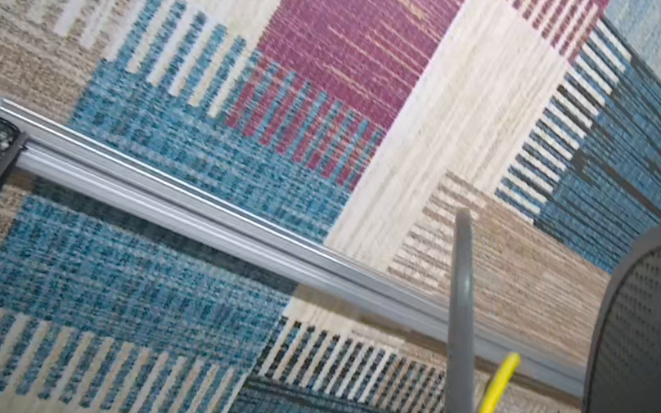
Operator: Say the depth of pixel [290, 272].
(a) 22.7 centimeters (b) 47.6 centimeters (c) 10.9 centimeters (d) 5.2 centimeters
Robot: b
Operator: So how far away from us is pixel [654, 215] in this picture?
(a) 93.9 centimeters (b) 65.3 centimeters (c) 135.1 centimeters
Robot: b
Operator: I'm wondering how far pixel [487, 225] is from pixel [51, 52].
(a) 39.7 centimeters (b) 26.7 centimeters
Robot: a
